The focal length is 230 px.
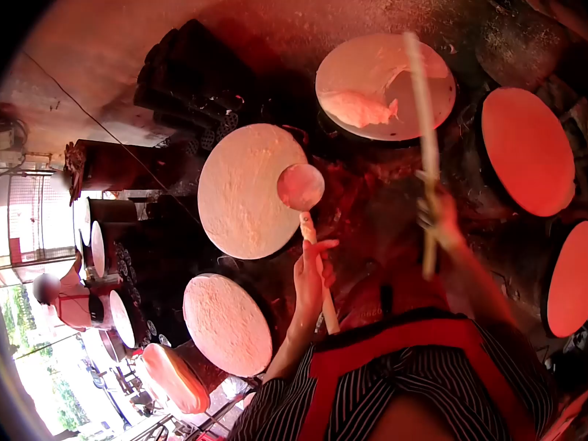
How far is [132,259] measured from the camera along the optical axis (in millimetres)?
1205

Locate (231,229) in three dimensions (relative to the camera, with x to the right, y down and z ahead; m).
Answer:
(-0.178, 0.024, 0.624)

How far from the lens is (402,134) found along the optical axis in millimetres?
456

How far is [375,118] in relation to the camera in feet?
1.551

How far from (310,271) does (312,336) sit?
12.1 cm

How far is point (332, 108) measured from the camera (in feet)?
1.702

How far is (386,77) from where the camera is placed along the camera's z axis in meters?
0.466

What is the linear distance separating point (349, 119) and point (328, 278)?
37.3 cm

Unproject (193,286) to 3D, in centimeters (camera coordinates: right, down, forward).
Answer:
(-35.6, 22.5, 71.2)

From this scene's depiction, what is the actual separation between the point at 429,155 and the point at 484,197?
32.8 cm

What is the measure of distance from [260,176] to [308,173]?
0.598 ft

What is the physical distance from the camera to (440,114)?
1.366ft

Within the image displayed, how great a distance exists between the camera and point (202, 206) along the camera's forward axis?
0.679 m

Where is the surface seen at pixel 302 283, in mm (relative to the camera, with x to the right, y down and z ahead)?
(12, 101, 353)

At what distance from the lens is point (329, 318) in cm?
34.5

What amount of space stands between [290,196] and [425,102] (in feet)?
1.157

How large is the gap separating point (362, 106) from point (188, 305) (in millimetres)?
844

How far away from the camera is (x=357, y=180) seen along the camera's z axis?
1033 mm
